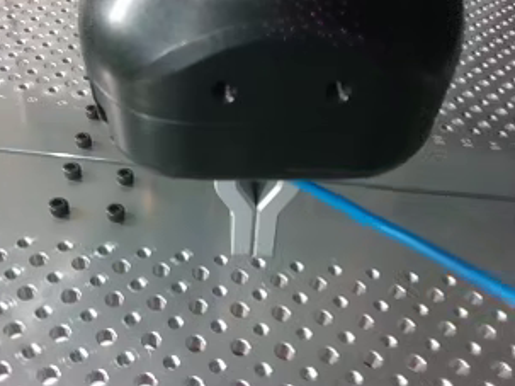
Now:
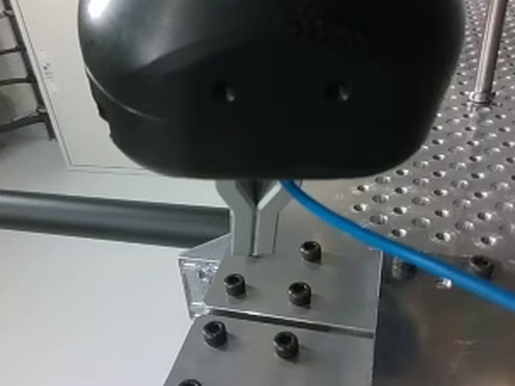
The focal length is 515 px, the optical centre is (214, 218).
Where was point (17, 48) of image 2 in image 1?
out of view
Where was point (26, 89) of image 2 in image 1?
out of view
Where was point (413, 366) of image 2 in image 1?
out of view
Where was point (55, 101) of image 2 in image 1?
out of view
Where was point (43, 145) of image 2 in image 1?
out of view
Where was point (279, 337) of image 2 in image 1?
out of view
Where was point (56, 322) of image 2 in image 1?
out of view
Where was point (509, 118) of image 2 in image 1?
out of view
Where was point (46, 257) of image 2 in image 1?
out of view
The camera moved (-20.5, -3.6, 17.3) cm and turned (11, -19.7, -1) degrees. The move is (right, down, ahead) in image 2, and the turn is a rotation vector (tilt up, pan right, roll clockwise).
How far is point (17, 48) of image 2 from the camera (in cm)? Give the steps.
Same point in image 1: out of view, so can't triangulate
Depth ≈ 181.1 cm
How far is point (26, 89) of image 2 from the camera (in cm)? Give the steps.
Same point in image 1: out of view, so can't triangulate
Depth ≈ 190.7 cm
